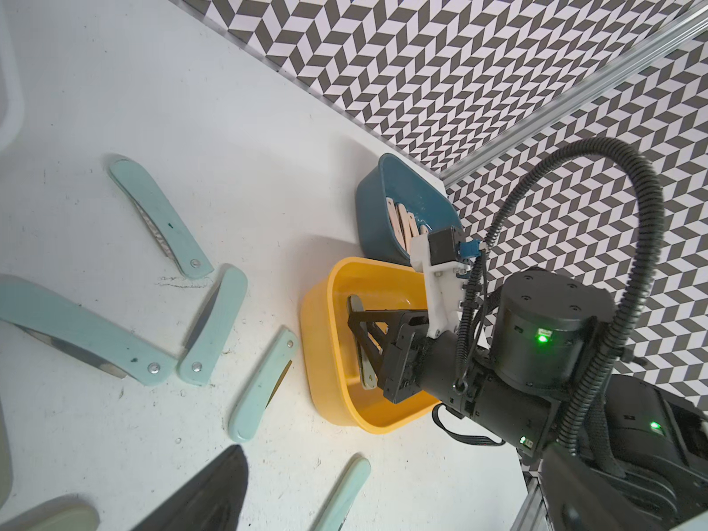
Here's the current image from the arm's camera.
Work out how far the spot at [518, 136] is from the camera's viewpoint.
0.698 metres.

How much farther into the scene does the spot at [335, 230] lie than the spot at [633, 433]?
0.256 metres.

What depth does the camera see the spot at [186, 508] at?
0.067 metres.

Estimate the true distance between the spot at [319, 454] and the spot at [336, 105].
0.501 metres.

